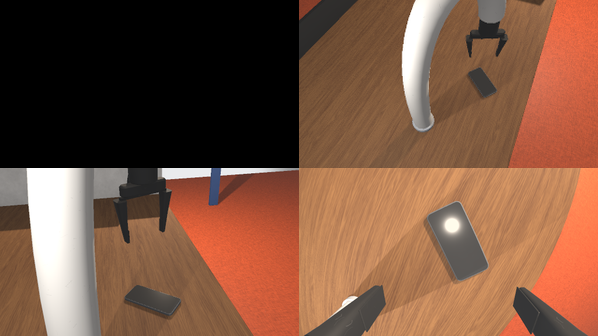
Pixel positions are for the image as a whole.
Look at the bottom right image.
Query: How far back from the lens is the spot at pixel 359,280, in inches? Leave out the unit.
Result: 12.6
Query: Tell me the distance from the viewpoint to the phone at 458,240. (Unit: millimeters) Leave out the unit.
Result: 289
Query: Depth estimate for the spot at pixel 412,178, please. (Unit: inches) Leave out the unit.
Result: 10.7
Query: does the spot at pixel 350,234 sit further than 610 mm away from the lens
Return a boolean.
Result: false
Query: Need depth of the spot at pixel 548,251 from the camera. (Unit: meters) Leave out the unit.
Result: 0.300
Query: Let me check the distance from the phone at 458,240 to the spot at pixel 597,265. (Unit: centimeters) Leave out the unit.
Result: 186.9
